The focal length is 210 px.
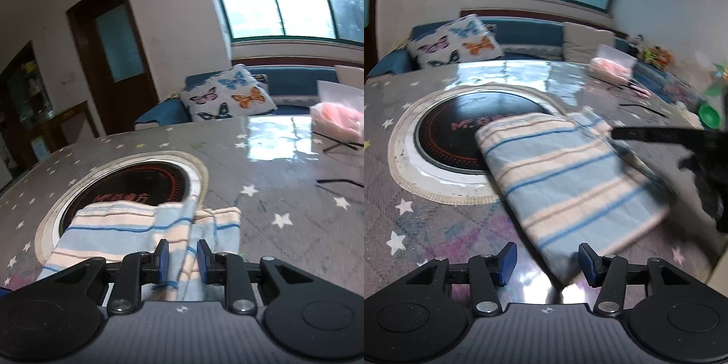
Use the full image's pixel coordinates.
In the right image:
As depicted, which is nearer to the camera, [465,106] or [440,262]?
[440,262]

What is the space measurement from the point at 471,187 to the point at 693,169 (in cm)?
26.7

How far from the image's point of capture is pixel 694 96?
1418 mm

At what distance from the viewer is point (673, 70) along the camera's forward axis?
5.591 feet

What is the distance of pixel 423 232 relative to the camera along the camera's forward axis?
17.8 centimetres

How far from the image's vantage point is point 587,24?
2035 millimetres

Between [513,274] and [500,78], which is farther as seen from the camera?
[500,78]

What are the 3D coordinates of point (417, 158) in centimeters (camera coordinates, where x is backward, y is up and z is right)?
(-24.2, 3.5, -17.3)

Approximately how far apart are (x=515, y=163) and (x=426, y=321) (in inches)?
7.56

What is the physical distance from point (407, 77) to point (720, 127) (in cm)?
219.0

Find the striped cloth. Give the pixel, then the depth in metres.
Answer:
[569,182], 0.228 metres

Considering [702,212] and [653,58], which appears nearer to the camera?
[702,212]

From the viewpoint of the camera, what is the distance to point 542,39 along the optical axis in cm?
162.5

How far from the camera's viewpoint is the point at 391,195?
195mm

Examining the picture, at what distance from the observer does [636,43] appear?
193.5 cm

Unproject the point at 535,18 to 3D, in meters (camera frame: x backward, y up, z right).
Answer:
(-1.727, 1.775, -0.115)

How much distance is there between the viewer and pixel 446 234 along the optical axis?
182 mm

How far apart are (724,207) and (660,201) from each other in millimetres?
88

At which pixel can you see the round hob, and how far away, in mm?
[448, 140], 276 mm
